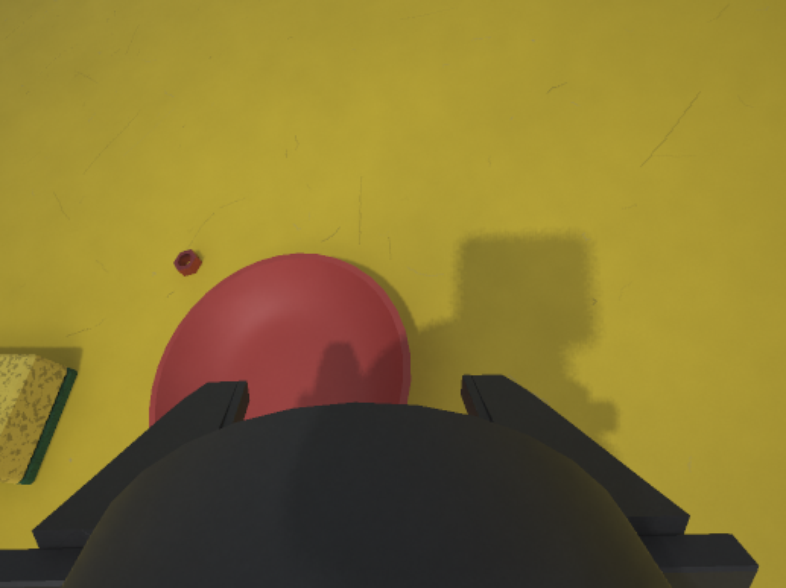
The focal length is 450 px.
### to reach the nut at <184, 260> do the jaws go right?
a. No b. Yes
a.

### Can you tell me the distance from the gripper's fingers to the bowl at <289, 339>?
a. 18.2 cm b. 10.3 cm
b.

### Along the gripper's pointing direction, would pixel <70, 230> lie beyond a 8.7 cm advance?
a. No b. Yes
b.

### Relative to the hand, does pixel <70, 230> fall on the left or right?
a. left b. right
a.

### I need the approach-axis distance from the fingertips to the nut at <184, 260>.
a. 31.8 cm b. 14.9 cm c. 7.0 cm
b.

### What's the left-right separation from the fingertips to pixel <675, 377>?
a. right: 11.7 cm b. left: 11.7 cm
a.

